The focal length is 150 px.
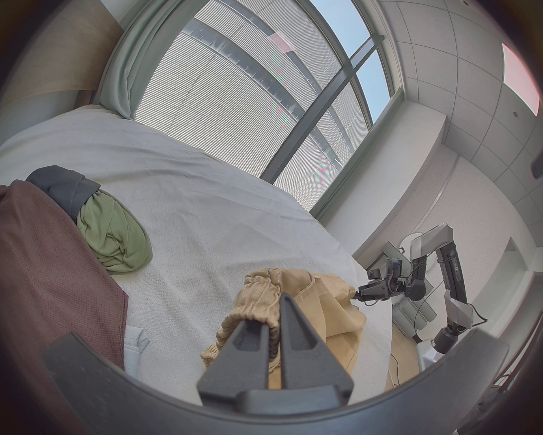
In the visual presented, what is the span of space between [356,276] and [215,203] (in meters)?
0.795

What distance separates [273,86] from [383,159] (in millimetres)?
1787

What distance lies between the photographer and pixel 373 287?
331 millimetres

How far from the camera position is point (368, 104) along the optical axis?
1.510 meters

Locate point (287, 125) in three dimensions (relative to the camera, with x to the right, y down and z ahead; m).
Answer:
(0.169, -0.933, 1.324)

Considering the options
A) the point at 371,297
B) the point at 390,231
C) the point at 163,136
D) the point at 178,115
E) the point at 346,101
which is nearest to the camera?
the point at 371,297

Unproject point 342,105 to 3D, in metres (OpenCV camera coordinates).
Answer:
(0.849, -1.332, 1.365)

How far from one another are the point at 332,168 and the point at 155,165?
2034mm

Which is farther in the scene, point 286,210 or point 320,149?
point 320,149

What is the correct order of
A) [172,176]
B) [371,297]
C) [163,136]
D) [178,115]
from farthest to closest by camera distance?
[178,115], [163,136], [172,176], [371,297]

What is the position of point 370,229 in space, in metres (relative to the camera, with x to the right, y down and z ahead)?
(1.350, 0.154, 1.747)

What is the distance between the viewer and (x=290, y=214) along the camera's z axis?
91.0cm

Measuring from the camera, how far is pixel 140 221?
216mm

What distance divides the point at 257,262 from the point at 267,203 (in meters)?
0.501

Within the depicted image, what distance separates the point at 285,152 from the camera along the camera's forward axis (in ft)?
4.661

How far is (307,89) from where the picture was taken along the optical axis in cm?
115.3

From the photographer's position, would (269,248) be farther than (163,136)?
No

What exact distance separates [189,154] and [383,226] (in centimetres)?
245.4

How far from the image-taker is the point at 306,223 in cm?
99.9

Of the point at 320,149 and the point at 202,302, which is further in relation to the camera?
the point at 320,149

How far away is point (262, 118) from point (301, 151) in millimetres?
546

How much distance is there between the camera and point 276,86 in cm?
101.4

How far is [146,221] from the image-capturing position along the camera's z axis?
226 mm
